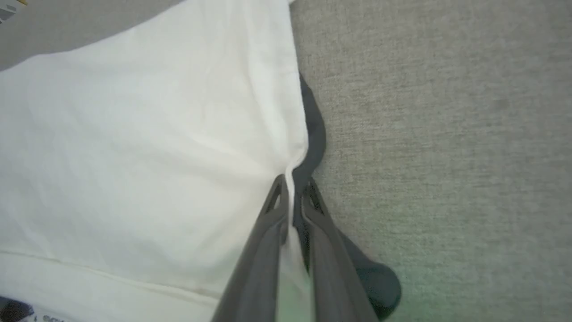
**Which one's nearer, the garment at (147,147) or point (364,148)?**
point (364,148)

